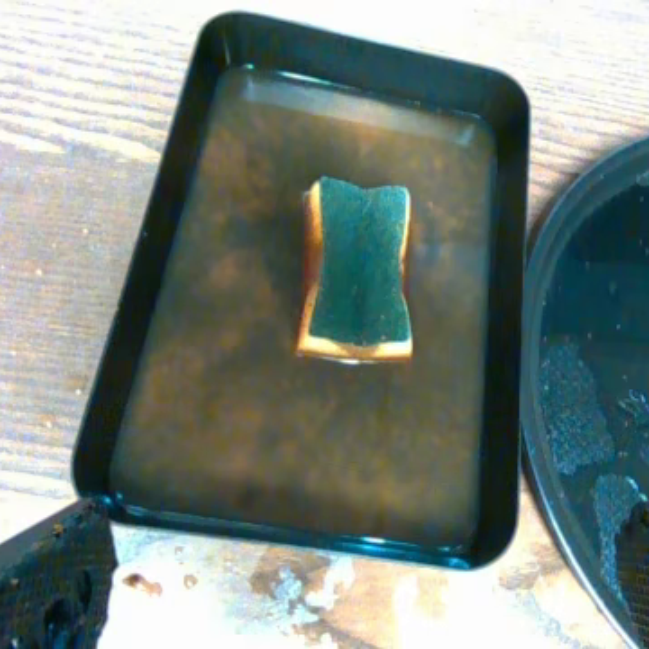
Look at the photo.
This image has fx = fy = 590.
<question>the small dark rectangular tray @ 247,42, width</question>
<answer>approx. 18.7 cm</answer>
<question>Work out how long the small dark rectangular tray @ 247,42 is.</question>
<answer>approx. 26.6 cm</answer>
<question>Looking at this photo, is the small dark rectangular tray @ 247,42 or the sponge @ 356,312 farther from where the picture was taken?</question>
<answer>the small dark rectangular tray</answer>
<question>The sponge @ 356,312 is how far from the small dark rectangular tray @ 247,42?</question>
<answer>approx. 17.1 cm</answer>
